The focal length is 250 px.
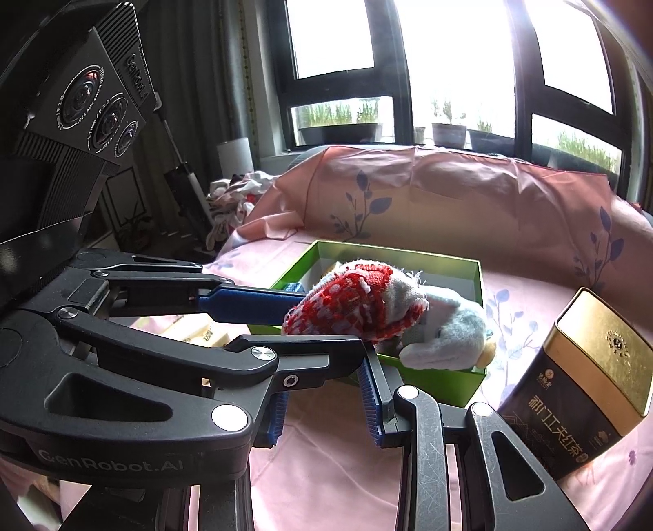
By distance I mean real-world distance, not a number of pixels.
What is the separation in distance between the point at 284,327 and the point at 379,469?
184 millimetres

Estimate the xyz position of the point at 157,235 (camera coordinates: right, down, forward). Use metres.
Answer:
(-1.581, -0.418, 1.991)

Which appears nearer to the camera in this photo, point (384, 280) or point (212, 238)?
point (384, 280)

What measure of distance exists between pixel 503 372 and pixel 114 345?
13.83 inches

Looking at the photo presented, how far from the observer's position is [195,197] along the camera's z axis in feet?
3.842

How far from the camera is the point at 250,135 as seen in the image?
3.849 feet

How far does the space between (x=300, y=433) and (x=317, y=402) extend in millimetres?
42

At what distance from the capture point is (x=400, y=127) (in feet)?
3.238

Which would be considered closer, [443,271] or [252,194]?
[443,271]

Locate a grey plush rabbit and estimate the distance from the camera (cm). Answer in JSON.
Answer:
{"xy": [445, 331], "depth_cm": 18.1}

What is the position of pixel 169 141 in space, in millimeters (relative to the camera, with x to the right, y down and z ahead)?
(-821, -737, 1002)

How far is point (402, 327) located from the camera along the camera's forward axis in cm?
10.8

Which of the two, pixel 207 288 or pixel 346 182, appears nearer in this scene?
pixel 207 288

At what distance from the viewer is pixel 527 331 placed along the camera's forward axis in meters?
0.277

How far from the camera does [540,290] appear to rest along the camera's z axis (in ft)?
1.111

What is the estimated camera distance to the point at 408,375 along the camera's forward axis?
218 millimetres

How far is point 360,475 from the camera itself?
18.1 centimetres

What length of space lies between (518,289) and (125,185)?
2.618 meters
